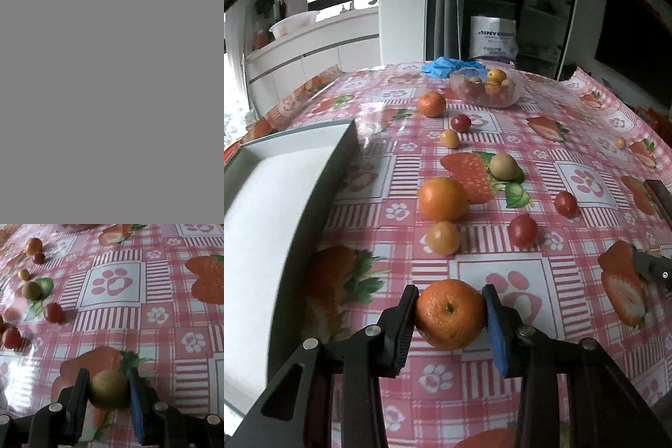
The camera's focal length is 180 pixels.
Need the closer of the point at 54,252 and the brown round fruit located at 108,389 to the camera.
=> Going with the brown round fruit located at 108,389.
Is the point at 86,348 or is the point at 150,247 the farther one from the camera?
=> The point at 150,247 is the more distant one.
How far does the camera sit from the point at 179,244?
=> About 20.0 cm.
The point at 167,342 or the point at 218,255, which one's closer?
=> The point at 167,342.
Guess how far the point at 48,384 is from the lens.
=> It's about 15.2 cm away.
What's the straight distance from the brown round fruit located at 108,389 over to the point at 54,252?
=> Around 28.5 cm.
